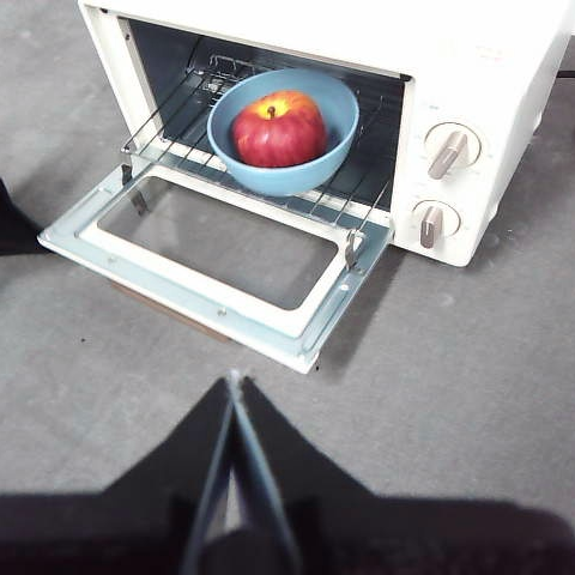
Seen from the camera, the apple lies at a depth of 41.0 centimeters.
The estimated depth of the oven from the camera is 52.9 centimeters.
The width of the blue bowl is 11.4 centimeters.
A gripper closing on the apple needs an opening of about 7.0 centimeters.
